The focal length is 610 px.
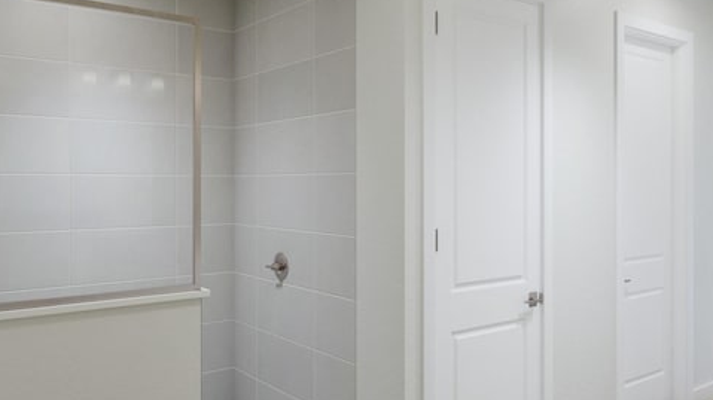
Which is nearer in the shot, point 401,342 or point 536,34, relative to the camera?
point 401,342

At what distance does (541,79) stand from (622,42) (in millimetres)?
782

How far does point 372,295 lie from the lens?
2.63 m

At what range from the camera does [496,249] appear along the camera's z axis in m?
2.78

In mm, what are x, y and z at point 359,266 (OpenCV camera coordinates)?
(12, 296, 2703)

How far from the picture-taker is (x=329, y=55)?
285cm

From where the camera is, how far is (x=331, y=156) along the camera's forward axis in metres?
2.86

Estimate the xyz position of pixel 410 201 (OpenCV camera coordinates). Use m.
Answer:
(0.22, 0.01, 2.49)

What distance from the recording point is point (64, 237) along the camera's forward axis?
1988mm

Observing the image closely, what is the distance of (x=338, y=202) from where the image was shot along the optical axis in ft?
9.26

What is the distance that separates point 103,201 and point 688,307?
3.54 m

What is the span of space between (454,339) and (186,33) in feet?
5.45

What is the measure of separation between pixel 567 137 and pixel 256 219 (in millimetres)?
1715

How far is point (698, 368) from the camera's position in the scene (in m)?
4.02

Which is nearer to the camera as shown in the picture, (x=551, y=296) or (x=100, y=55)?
(x=100, y=55)

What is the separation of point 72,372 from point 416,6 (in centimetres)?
187

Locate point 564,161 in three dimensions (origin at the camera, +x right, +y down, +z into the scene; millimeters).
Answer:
(1048, -195, 3103)

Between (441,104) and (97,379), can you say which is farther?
(441,104)

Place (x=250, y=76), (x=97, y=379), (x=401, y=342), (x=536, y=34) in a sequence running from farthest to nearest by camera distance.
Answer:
(x=250, y=76), (x=536, y=34), (x=401, y=342), (x=97, y=379)

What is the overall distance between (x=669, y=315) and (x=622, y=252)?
795mm

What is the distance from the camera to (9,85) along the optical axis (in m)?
1.92

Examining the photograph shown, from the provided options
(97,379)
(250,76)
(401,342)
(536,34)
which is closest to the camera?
(97,379)

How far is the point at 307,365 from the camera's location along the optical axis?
3.04 m
